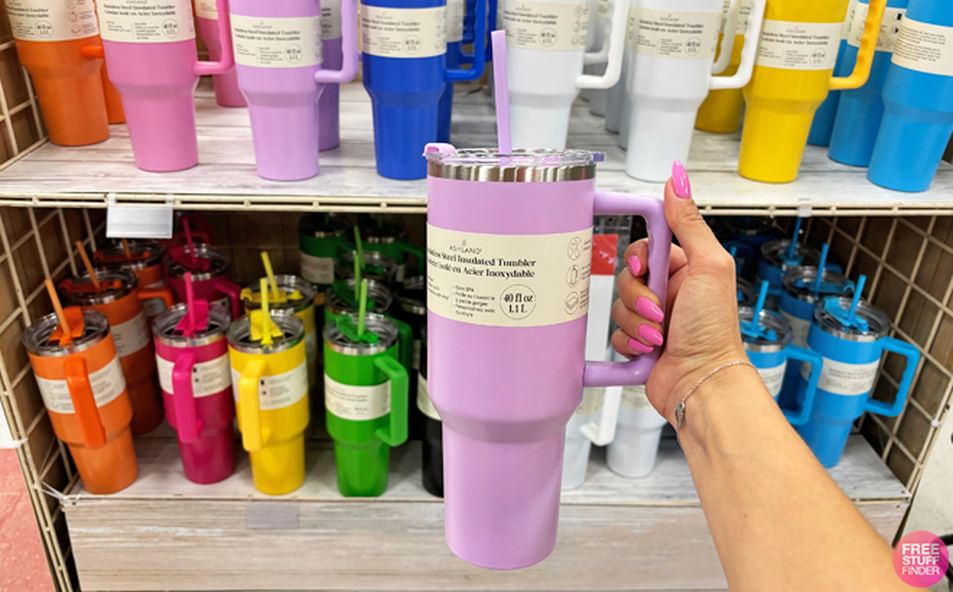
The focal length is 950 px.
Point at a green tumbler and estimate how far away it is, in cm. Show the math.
Position in the image: (364, 400)
Opposite edges: (366, 315), (366, 495)
Size in pixels = 495 − 315 = 180 px
Physical size ≈ 19.6 cm
Depth = focal length × physical size / size in pixels = 950 × 19.6 / 180 = 103.4 cm
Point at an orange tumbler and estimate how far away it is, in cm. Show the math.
Position in the image: (85, 396)
Opposite edges: (54, 314), (116, 491)
Size in pixels = √((116 − 54)² + (491 − 314)²) = 188 px
Physical size ≈ 19.9 cm
Depth = focal length × physical size / size in pixels = 950 × 19.9 / 188 = 100.6 cm
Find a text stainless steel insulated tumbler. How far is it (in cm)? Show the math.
Position in the image: (517, 335)
Opposite edges: (495, 565), (530, 153)
Size in pixels = √((530 − 495)² + (565 − 153)²) = 413 px
Physical size ≈ 28.2 cm
Depth = focal length × physical size / size in pixels = 950 × 28.2 / 413 = 64.9 cm
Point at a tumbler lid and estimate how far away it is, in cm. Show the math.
Position in the image: (511, 165)
Opposite edges: (428, 163), (604, 159)
Size in pixels = √((604 − 428)² + (163 − 159)²) = 176 px
Physical size ≈ 11.5 cm
Depth = focal length × physical size / size in pixels = 950 × 11.5 / 176 = 62.1 cm
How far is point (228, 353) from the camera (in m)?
1.036
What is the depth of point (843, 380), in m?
1.076
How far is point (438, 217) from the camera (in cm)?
63.8
